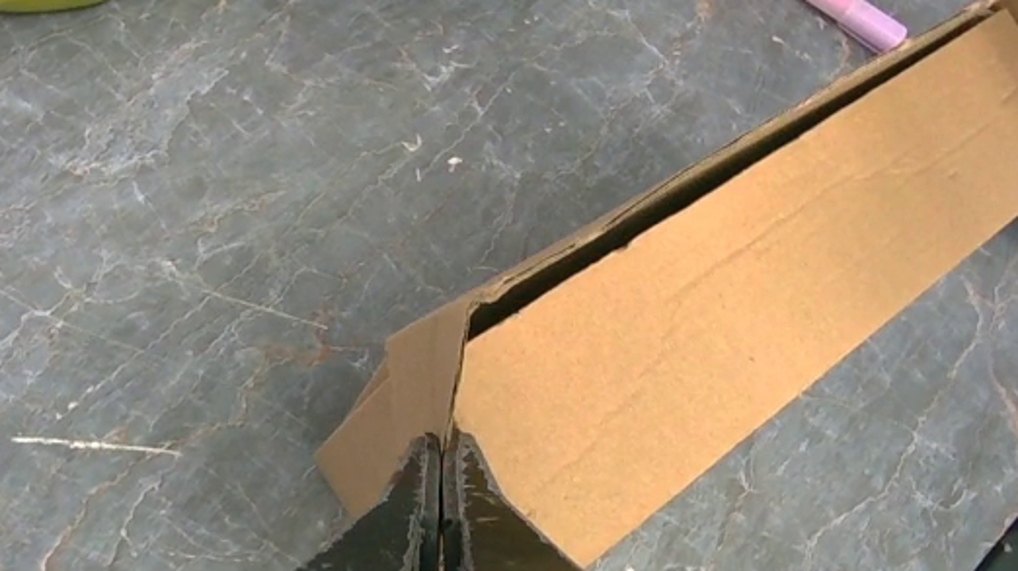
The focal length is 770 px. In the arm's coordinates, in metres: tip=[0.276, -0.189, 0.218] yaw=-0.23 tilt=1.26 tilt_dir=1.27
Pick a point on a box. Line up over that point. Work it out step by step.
Box: pixel (603, 369)
Where the gripper would land: (338, 560)
Gap right in the image ≈ 0.046 m
Gap up in the image ≈ 0.028 m
Image right, in the arm's axes = (cos(yaw), sin(yaw)) = (cos(-0.23), sin(-0.23)) = (0.974, -0.228)
Image up, in the arm's axes = (-sin(yaw), cos(yaw)) = (0.228, 0.974)
Move = gap right × image right + gap up × image up = 0.046 × (0.974, -0.228) + 0.028 × (0.228, 0.974) = (0.051, 0.017) m
Goal = tip + move = (0.276, -0.189) + (0.051, 0.017) = (0.327, -0.172) m
Length of the move = √(0.051² + 0.017²) = 0.054 m
Lined up already (within 0.02 m)? 0.054 ≥ 0.02, so no
